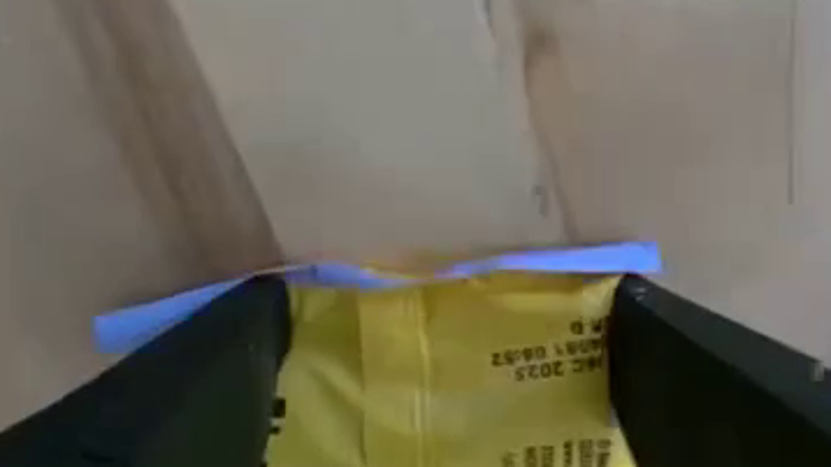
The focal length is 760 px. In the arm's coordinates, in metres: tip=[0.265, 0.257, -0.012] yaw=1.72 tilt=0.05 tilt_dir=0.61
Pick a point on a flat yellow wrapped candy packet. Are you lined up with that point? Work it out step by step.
Flat yellow wrapped candy packet: at (439, 435)
Spot straight below the gripper: (447, 306)
Offset right in the image ≈ -0.002 m
Offset up in the image ≈ -0.009 m
Image right, in the arm's axes = (cos(yaw), sin(yaw)) = (cos(1.72), sin(1.72)) = (-0.149, 0.989)
Image up, in the arm's axes = (-sin(yaw), cos(yaw)) = (-0.989, -0.149)
Move = offset right * image right + offset up * image up = -0.002 * (-0.149, 0.989) + (-0.009) * (-0.989, -0.149) = (0.009, -0.001) m
Target = tip + move = (0.265, 0.257) + (0.009, -0.001) = (0.274, 0.256) m
Length of the move = sqrt(0.009^2 + (-0.001)^2) = 0.009 m
Lined up (within 0.02 m)? 0.009 < 0.02, so yes
